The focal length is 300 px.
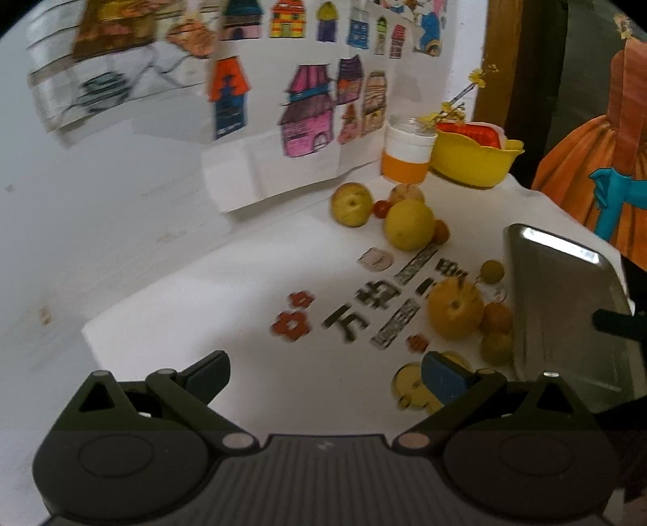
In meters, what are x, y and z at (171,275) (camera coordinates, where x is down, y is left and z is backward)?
(-0.005, 0.156, -0.276)

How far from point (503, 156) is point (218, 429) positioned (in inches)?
21.25

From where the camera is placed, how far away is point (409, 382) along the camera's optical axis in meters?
0.21

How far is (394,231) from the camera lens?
1.023 ft

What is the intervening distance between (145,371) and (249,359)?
0.286ft

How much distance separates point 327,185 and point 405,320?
9.27 inches

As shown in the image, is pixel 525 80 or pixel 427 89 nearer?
pixel 427 89

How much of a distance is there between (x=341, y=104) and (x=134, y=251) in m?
0.29

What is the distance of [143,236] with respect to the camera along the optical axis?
242mm

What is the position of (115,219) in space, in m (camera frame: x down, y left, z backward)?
(-0.054, 0.184, -0.211)

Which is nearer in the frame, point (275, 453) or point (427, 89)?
point (275, 453)

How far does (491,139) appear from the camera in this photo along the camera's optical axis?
0.42 meters

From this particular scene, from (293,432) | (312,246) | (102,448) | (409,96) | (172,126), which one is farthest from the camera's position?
(409,96)

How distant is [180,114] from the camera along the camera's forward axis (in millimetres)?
209

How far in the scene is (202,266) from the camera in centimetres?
29.1

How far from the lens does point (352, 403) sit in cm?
19.7

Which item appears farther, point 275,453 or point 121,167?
point 121,167

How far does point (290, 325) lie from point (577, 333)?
31.2cm

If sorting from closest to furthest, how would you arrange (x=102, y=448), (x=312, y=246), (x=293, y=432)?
(x=102, y=448)
(x=293, y=432)
(x=312, y=246)

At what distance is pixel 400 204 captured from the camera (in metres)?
0.31

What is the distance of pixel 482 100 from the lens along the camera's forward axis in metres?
0.51

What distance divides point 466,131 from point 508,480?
0.57 meters

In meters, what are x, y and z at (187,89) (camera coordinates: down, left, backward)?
(-0.165, 0.118, -0.199)
